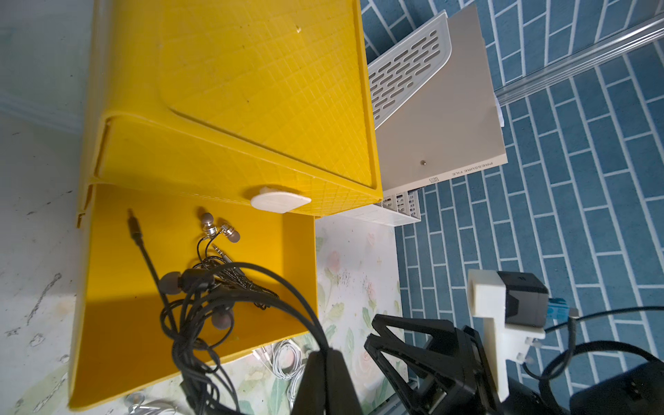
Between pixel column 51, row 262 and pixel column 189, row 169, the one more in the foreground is pixel column 189, row 169.
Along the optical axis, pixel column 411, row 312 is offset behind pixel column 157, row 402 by 19.4 inches.
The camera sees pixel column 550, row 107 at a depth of 22.9 inches.
